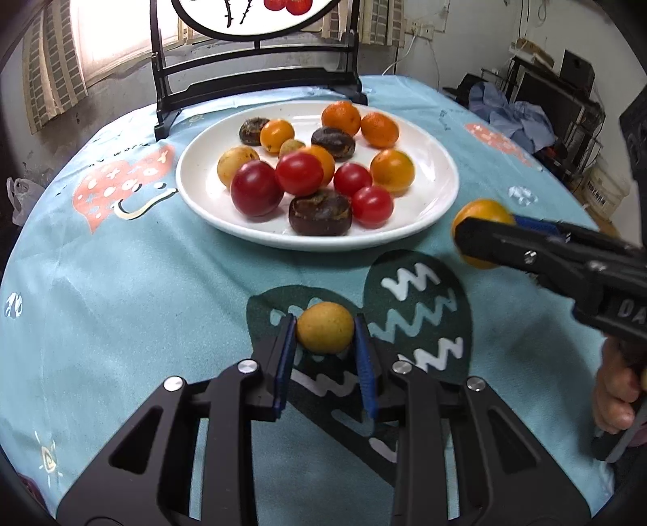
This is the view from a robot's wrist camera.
Question: Give the 3D distance separating the spot at column 496, row 362 and the small yellow fruit at pixel column 326, row 328.
(1) 0.552 m
(2) 0.119 m
(3) 0.256 m
(4) 1.191 m
Answer: 2

Question: Nearer to camera: the small yellow fruit at pixel column 326, row 328, or the blue tablecloth at pixel column 121, row 291?
(1) the blue tablecloth
(2) the small yellow fruit
Answer: 2

Question: I'd like the distance from the camera to the spot at column 175, row 257.
(1) 0.075 m
(2) 0.156 m
Answer: 2

Question: Is the white plate at pixel column 437, row 211 more distant from the camera than 0.066 m?
(1) Yes
(2) No
Answer: 1

Question: Depth ordering question: the spot at column 118, row 196 in front of the spot at column 167, row 287 relative to the camera?
(1) No
(2) Yes
Answer: 1

